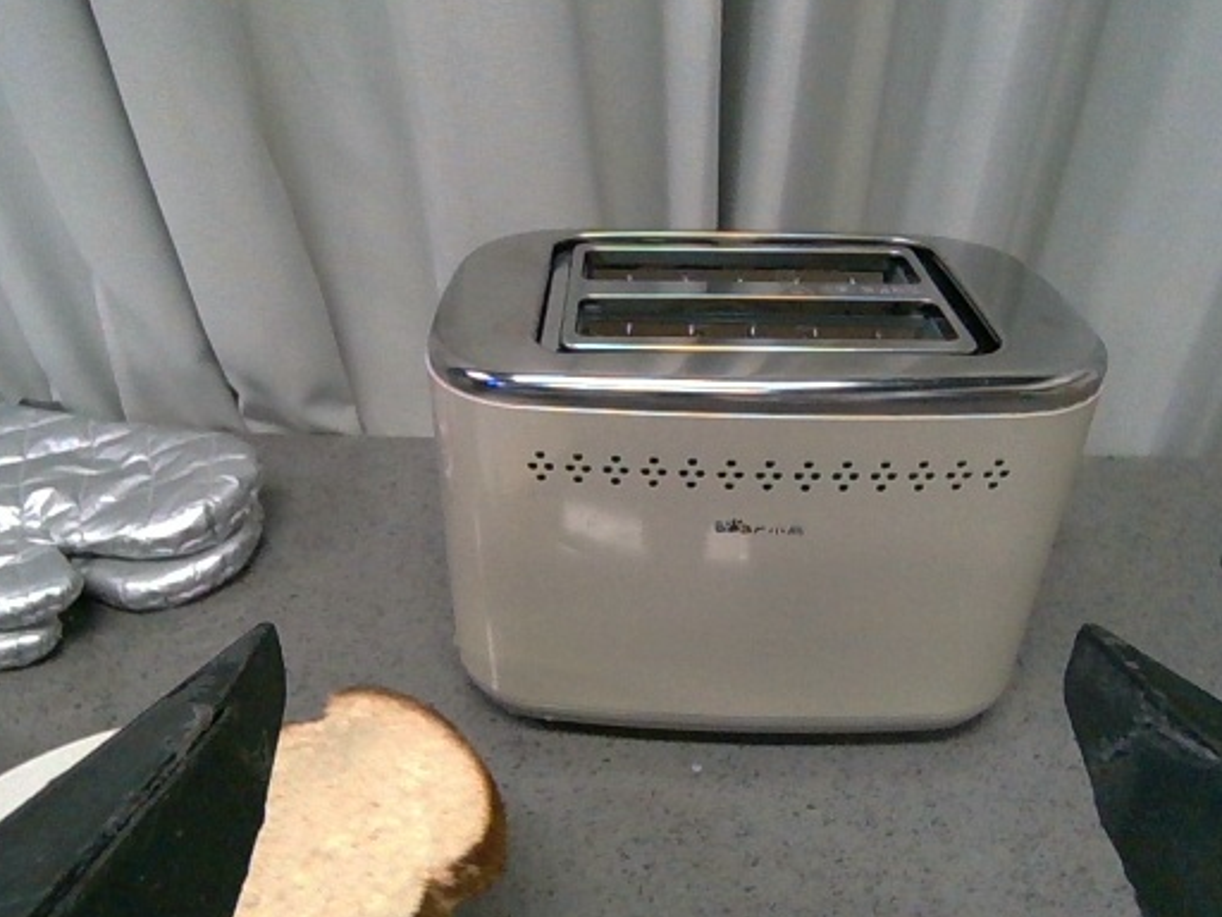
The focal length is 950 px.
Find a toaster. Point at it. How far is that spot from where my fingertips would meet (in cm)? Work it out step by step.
Where the fingertips would meet: at (653, 650), depth ≈ 10.0 cm
Toaster: at (755, 471), depth ≈ 33.6 cm
Forward = object depth - fingertip depth = 33.6 - 10.0 = 23.6 cm
Right of the fingertips ≈ 5.5 cm
Down from the fingertips ≈ -1.0 cm
Total distance = √(forward² + right² + down²) = √(23.6² + 5.5² + (-1.0)²) = 24.3 cm
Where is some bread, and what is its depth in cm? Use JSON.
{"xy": [383, 813], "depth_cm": 29.5}
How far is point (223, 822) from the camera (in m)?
0.09
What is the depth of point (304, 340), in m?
0.60
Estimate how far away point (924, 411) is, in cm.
32.7
